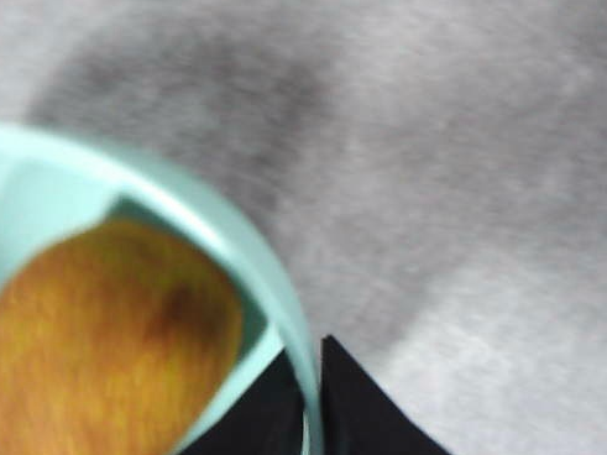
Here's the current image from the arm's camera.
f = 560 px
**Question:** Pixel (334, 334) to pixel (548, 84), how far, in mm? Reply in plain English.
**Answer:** distance from pixel (334, 334) to pixel (548, 84) is roughly 86 millimeters

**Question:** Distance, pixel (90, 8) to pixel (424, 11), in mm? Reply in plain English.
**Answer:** Pixel (90, 8) and pixel (424, 11) sit about 80 millimeters from each other.

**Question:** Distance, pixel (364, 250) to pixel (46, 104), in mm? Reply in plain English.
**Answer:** distance from pixel (364, 250) to pixel (46, 104) is roughly 91 millimeters

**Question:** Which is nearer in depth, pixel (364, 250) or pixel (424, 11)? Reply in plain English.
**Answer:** Of pixel (364, 250) and pixel (424, 11), the shallower in depth is pixel (424, 11).

